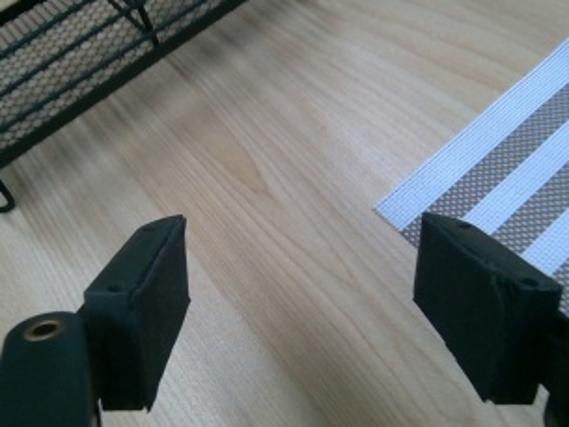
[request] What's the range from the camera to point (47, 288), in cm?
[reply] approx. 15.7 cm
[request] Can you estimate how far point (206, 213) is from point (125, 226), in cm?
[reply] approx. 3.4 cm
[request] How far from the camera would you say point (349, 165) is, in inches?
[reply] approx. 6.6 in
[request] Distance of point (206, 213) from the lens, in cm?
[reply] approx. 16.5 cm
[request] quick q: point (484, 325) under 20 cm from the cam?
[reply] yes
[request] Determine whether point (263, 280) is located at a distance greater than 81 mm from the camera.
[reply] yes
